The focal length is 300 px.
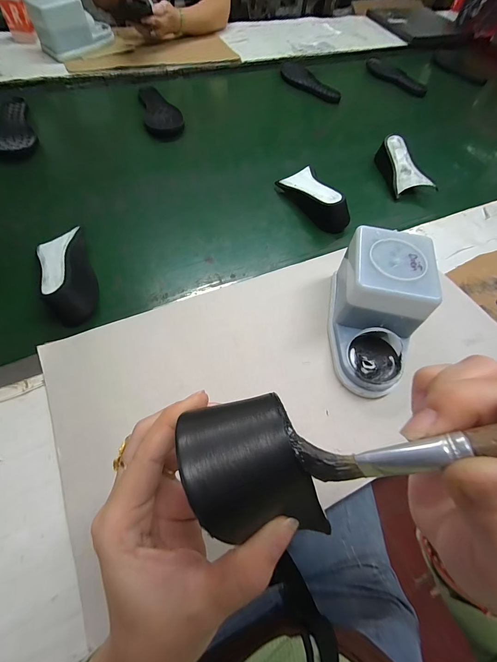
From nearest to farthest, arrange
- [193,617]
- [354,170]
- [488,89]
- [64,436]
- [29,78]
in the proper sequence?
[193,617] → [64,436] → [354,170] → [29,78] → [488,89]

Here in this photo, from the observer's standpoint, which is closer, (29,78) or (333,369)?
(333,369)

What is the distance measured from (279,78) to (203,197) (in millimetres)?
587

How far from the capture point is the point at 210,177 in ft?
2.036

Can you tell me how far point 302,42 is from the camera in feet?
3.242

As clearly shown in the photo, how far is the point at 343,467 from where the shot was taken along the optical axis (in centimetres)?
11.3

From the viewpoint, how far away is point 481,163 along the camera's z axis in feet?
4.043

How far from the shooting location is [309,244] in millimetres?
522

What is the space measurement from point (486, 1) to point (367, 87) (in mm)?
605

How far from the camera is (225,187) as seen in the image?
603 mm

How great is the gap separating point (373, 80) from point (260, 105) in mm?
407

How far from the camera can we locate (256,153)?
67.8cm

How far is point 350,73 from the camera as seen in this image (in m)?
0.918

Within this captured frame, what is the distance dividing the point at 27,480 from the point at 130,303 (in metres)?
0.240

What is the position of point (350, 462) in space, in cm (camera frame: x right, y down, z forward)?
(3.9, 5.0, 11.2)

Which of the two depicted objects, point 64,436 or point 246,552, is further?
point 64,436

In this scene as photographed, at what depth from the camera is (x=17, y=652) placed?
0.241 metres

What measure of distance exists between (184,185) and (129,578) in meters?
0.622

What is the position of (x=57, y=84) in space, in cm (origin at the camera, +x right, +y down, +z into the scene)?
(-48.7, -62.7, 75.7)

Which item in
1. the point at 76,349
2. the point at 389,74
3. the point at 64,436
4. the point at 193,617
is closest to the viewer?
the point at 193,617

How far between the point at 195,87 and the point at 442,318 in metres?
0.882

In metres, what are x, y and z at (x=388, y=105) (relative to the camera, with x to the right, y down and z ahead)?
(0.395, -0.638, 0.842)

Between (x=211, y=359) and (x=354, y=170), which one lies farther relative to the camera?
(x=354, y=170)
